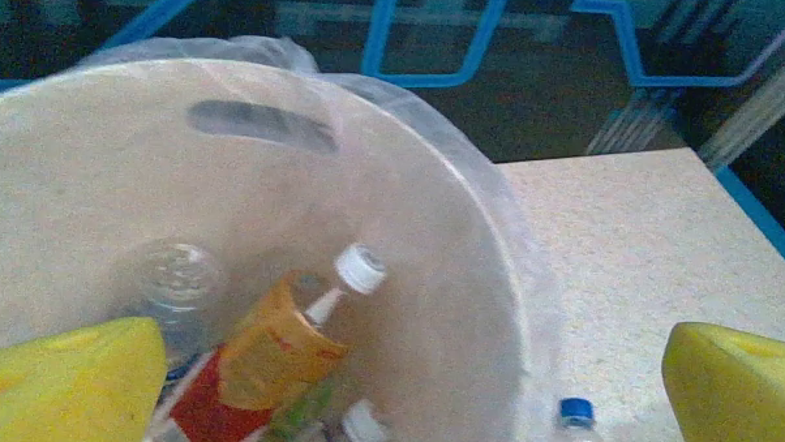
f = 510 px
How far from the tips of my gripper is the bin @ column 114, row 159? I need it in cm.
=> 25cm
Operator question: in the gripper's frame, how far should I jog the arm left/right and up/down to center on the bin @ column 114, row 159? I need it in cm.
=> left: 17cm / down: 5cm
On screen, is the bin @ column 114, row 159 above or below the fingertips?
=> above
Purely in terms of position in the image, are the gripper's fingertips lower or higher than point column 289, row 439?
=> higher
